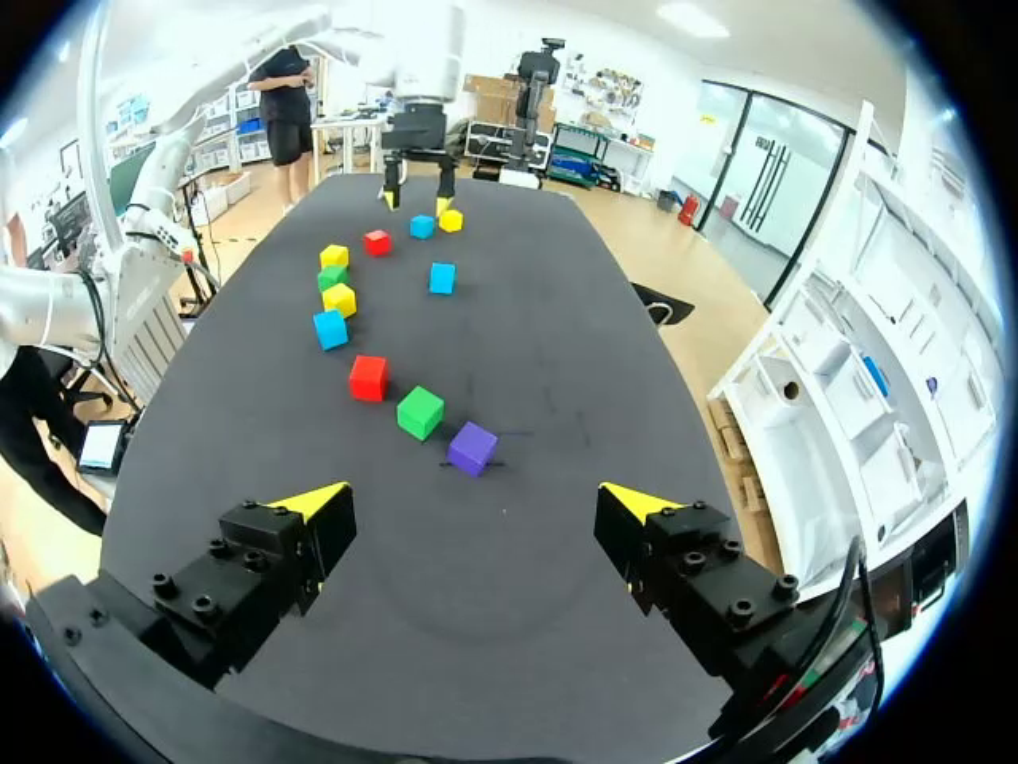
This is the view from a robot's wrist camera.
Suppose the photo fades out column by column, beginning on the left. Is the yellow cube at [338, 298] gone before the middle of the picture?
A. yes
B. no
A.
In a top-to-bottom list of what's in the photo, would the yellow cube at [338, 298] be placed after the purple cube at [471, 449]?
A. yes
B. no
B.
